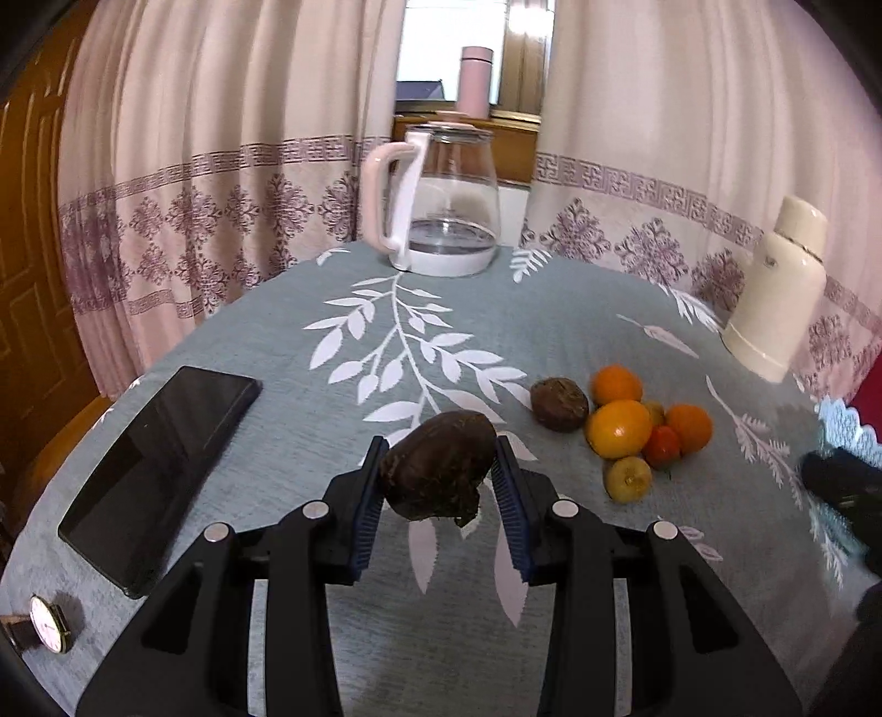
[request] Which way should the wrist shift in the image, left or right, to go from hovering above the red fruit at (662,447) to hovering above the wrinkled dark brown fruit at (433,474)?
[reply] Left
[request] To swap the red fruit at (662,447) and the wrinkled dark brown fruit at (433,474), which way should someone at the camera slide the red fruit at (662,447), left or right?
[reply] Left
